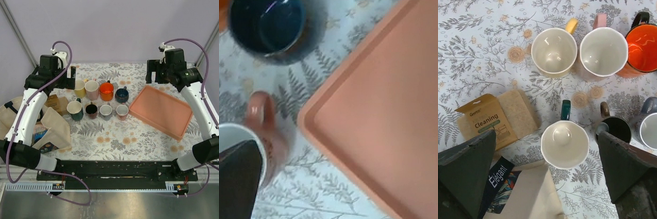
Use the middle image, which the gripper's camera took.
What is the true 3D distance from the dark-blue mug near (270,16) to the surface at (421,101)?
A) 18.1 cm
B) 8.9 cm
A) 18.1 cm
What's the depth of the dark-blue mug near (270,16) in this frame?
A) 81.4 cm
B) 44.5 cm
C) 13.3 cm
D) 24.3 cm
B) 44.5 cm
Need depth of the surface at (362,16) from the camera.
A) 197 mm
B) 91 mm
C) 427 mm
C) 427 mm
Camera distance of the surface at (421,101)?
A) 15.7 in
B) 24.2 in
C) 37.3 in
A) 15.7 in
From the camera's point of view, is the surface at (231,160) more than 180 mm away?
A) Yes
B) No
B) No
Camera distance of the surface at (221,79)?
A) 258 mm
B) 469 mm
B) 469 mm
